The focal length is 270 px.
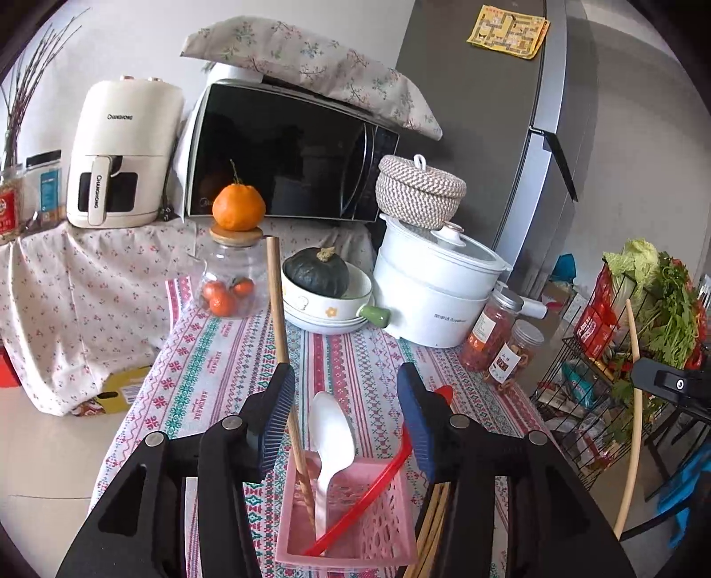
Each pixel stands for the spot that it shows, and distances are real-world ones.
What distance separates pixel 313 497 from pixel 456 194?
1.537ft

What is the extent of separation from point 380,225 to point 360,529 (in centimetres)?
69.9

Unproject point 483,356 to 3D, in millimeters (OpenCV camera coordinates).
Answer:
(237, 98, 426)

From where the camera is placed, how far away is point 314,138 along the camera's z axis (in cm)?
48.0

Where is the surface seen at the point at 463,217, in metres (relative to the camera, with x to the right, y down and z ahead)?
(0.321, -0.229, 0.682)

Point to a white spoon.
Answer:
[331, 438]

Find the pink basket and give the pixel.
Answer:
(351, 538)

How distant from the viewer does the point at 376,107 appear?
0.481 meters

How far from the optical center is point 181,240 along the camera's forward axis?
46.4 cm

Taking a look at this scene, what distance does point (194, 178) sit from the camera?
386 millimetres

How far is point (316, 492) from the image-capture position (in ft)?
0.483

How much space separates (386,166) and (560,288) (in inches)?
101.56

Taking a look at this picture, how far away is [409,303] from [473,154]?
1.671ft

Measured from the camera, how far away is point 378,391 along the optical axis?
357mm

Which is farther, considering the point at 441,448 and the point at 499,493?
the point at 499,493

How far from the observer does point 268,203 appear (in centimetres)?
50.7

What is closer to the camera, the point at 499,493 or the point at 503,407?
the point at 499,493

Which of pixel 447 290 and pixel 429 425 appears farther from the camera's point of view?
pixel 447 290

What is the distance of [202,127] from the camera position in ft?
1.120
